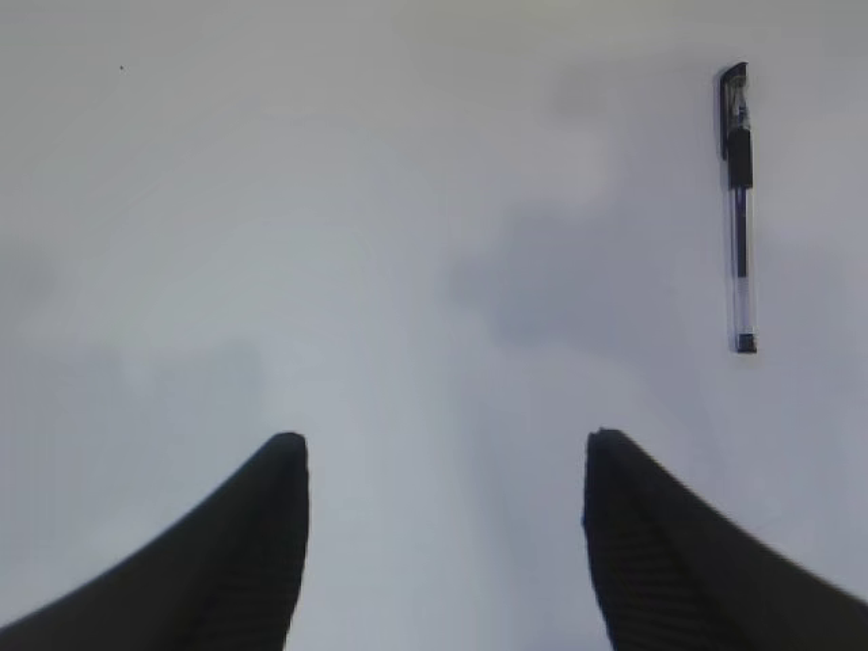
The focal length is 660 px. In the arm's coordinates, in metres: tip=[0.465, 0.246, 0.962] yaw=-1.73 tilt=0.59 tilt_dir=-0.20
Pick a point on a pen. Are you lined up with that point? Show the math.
Pen: at (737, 202)
Spot straight below the gripper: (428, 464)
Gap right in the image ≈ 0.151 m
Gap up in the image ≈ 0.128 m
Image right, in the arm's axes = (cos(yaw), sin(yaw)) = (cos(-1.73), sin(-1.73)) = (-0.159, -0.987)
Image up, in the arm's axes = (-sin(yaw), cos(yaw)) = (0.987, -0.159)
Move = gap right × image right + gap up × image up = 0.151 × (-0.159, -0.987) + 0.128 × (0.987, -0.159) = (0.102, -0.169) m
New position = tip + move = (0.465, 0.246) + (0.102, -0.169) = (0.567, 0.077) m
Length of the move = √(0.102² + (-0.169)²) = 0.197 m
Lined up (within 0.02 m)? 0.197 ≥ 0.02, so no
